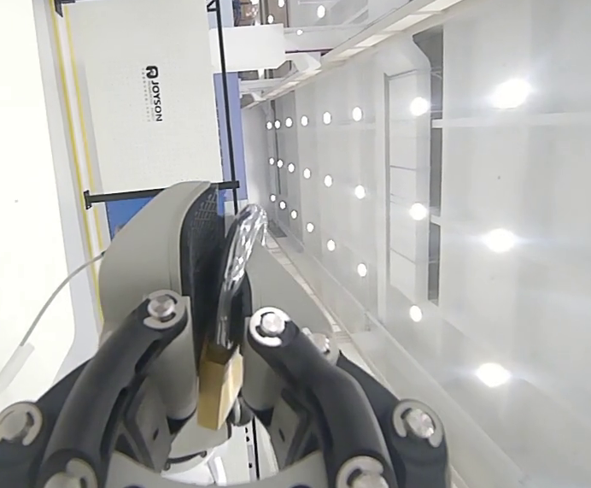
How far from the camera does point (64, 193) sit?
8.659ft

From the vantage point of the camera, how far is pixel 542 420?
7.554m

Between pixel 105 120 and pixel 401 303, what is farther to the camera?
pixel 401 303

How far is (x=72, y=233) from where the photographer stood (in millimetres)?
2765

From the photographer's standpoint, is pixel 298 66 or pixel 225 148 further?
pixel 298 66

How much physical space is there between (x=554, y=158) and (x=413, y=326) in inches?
168.36

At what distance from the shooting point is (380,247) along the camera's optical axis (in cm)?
960.8

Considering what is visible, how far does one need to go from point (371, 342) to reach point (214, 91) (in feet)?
27.219

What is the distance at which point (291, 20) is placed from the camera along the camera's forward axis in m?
9.846

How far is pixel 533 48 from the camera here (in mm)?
6739

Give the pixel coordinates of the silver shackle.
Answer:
(241, 254)

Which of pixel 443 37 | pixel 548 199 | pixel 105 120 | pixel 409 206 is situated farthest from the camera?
pixel 409 206

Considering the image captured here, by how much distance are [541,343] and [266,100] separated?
7763 millimetres

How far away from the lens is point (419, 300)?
9132 millimetres

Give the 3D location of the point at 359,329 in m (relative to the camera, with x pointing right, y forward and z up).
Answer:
(1.563, 10.565, -2.101)

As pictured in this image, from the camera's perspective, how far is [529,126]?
704.0 cm

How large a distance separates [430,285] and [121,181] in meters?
7.234

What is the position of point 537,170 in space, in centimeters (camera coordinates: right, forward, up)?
(386.1, 706.7, 118.4)
